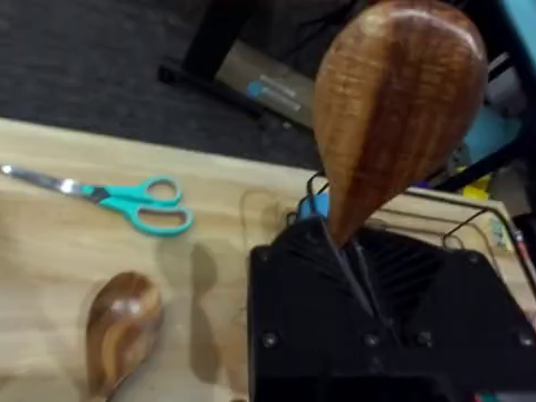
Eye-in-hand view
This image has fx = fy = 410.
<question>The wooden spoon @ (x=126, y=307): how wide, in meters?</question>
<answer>~0.064 m</answer>
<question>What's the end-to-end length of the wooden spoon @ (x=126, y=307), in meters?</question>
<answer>~0.097 m</answer>
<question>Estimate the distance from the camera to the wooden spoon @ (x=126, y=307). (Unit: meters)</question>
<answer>~0.400 m</answer>
